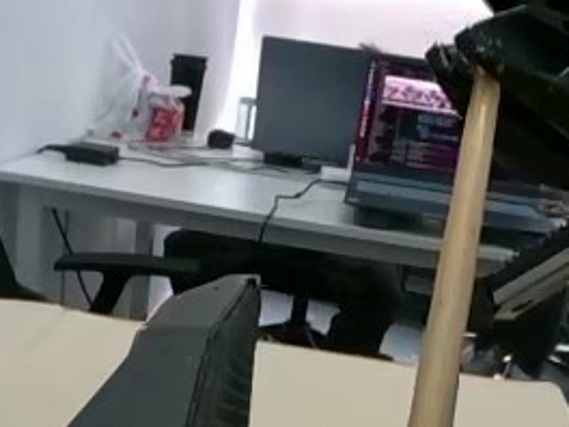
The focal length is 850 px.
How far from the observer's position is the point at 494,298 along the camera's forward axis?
22.1cm

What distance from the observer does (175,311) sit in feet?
0.280

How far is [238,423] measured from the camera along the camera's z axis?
0.274 feet

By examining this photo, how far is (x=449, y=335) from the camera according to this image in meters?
0.104

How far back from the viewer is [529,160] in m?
0.196

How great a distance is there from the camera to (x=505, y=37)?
172 mm

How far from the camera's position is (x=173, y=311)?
0.280 feet

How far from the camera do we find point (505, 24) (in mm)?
175
